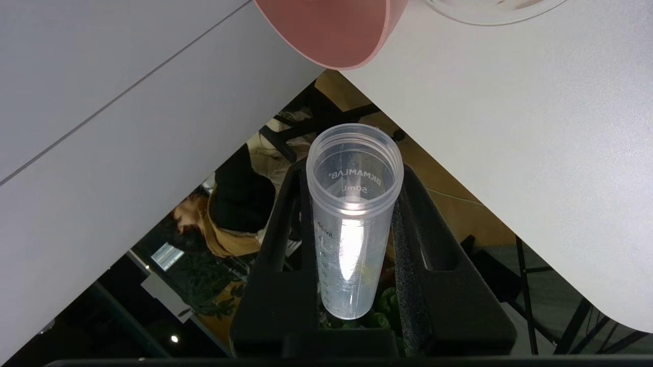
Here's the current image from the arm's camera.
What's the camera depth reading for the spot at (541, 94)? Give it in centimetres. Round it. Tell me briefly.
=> 25 cm.
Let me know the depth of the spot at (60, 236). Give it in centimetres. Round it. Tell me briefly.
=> Maybe 47 cm.
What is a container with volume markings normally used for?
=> It is used for holding and measuring liquids.
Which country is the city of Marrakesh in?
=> Morocco
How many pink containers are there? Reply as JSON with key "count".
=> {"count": 1}
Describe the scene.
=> A black gripper holds a clear plastic container with printed markings, seen from above. White table surfaces fill both sides, with a pink container and part of a clear round item near the top edge. Beyond the tables, a person and some dark furniture are visible in the background.
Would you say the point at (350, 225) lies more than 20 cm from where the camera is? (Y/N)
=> N.
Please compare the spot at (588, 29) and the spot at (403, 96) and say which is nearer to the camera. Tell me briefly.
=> The closer one is the spot at (588, 29).
